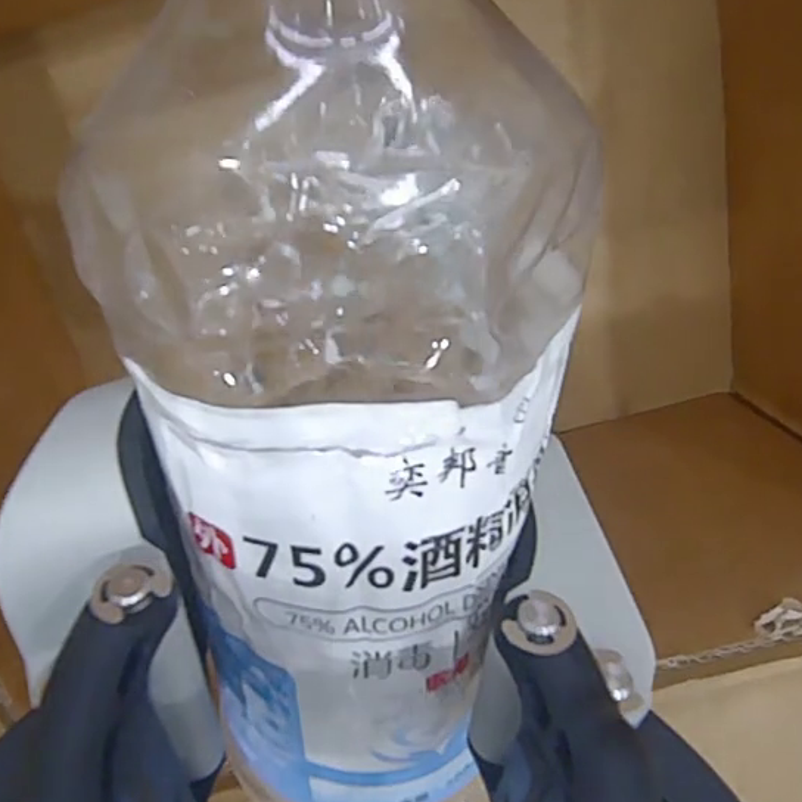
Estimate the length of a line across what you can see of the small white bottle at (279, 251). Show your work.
Real span ≈ 6.0 cm
Opposite edges: (74, 251), (588, 251)
Span in the image = 588 − 74 = 514 px
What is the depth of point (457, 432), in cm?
8.3
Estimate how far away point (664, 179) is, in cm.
29.5
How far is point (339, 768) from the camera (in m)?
0.126
